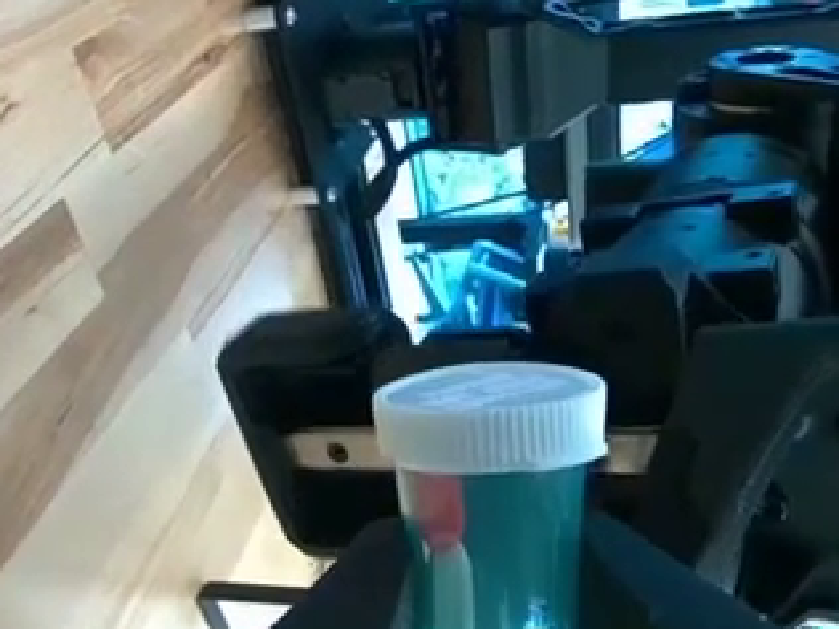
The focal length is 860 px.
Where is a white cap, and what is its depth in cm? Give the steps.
Position in the image: (500, 415)
Edge pixels: (375, 418), (604, 418)
Apparent size = 604 − 375 = 229 px
True size ≈ 2.5 cm
Distance from the camera = focal length × true size ÷ apparent size = 860 × 2.5 ÷ 229 = 9.4 cm
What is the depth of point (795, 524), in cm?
15.7
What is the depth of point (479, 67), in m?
0.47
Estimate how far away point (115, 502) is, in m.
0.36
